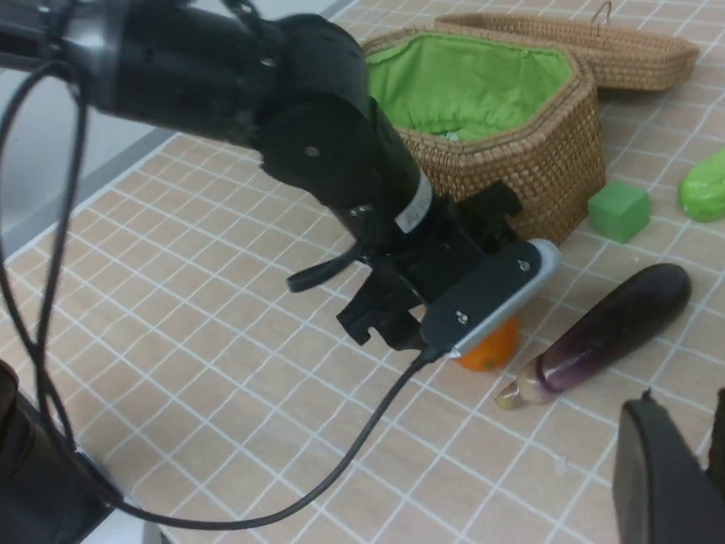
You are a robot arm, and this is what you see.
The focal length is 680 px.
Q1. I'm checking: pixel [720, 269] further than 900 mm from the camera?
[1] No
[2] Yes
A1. 1

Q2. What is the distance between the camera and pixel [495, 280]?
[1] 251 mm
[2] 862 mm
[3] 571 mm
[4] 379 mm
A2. 4

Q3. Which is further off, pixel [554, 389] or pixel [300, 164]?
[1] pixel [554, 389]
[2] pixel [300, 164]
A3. 1

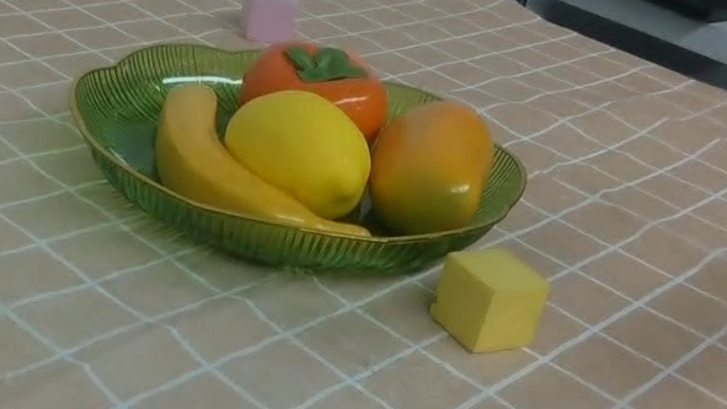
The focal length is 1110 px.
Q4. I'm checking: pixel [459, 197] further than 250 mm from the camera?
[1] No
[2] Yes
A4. 2

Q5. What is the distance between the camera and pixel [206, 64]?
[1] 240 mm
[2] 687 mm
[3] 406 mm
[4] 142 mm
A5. 2

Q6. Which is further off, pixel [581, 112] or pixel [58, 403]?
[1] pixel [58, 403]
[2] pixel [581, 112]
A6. 2

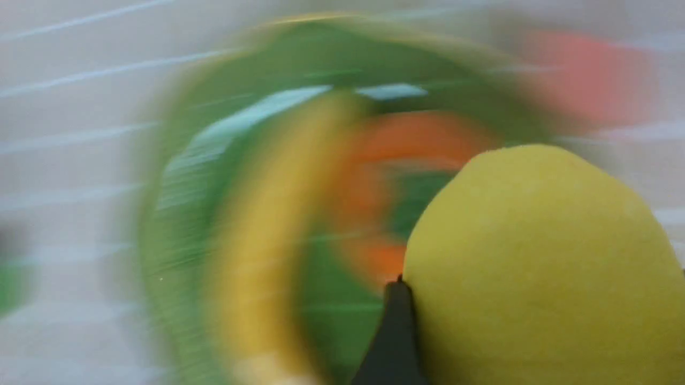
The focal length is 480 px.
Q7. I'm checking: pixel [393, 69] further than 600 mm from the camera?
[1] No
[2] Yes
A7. 1

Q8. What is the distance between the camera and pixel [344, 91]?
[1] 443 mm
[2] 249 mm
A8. 2

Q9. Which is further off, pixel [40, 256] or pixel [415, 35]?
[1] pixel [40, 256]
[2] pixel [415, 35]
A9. 1

